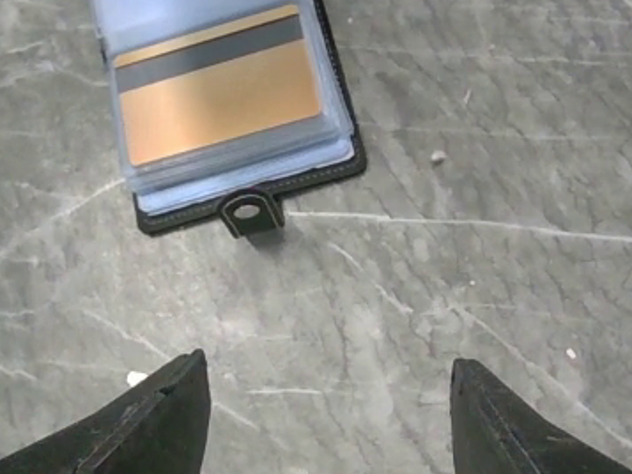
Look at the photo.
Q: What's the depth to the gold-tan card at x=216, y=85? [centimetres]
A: ~32.9 cm
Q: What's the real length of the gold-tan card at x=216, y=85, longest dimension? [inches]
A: ~3.3 in
